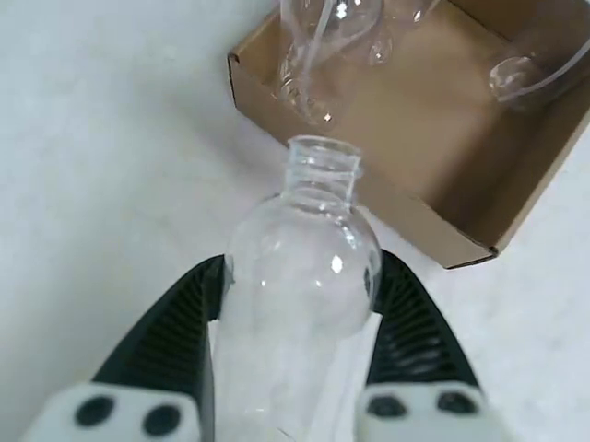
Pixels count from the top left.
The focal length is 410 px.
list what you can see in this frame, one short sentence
I can see a clear bottle between black gripper fingers, an open brown box with clear items in it, and a pale surface.
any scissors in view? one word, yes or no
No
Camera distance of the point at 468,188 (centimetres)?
27.0 centimetres
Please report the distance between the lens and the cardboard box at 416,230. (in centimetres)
23.9 centimetres
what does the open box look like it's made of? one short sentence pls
It looks like it's made of brown cardboard.
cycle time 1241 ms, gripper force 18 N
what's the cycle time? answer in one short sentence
The cycle time is 1241 ms.
